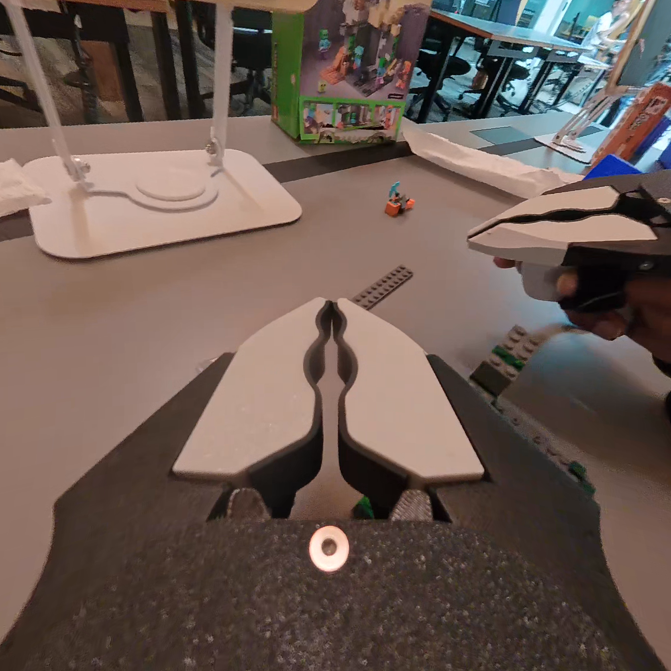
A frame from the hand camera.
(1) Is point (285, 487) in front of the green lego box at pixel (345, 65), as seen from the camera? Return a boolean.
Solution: true
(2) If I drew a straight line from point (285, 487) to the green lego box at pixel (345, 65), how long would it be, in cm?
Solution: 52.8 centimeters
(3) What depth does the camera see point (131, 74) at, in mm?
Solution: 1410 millimeters
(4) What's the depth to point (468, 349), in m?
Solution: 0.267 meters
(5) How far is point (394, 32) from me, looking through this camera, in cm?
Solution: 42.3 centimeters
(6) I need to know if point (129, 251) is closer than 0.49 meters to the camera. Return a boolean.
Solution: true
